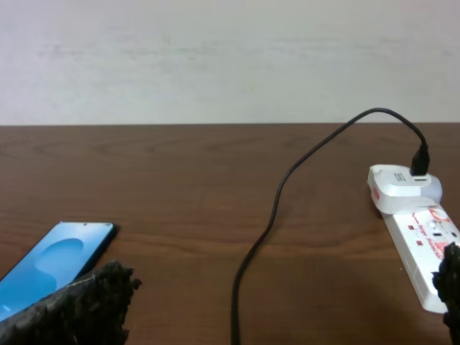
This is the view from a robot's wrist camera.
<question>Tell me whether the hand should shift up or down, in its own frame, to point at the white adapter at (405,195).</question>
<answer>Down.</answer>
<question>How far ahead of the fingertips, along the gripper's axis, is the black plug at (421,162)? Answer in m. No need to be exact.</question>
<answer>0.23 meters.</answer>
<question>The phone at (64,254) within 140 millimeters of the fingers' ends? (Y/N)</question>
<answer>N.</answer>
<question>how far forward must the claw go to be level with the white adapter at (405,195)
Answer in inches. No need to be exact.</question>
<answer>8 inches.</answer>
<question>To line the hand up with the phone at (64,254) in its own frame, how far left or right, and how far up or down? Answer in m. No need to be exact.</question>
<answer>Left 0.21 meters / down 0.14 meters.</answer>
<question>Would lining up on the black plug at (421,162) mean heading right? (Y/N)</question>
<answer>Y.</answer>
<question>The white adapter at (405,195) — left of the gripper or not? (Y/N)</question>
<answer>N.</answer>
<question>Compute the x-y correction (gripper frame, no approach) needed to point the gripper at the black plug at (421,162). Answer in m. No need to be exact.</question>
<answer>Right 0.16 meters / down 0.06 meters.</answer>
